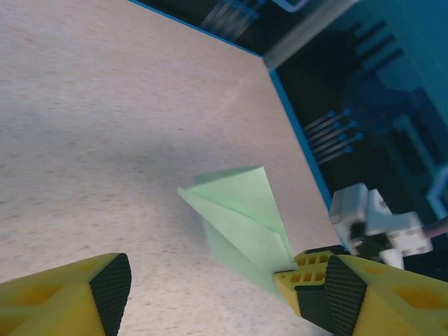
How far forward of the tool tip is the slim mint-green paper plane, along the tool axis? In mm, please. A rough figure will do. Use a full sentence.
The approach depth from the fingertips to the slim mint-green paper plane is about 139 mm.

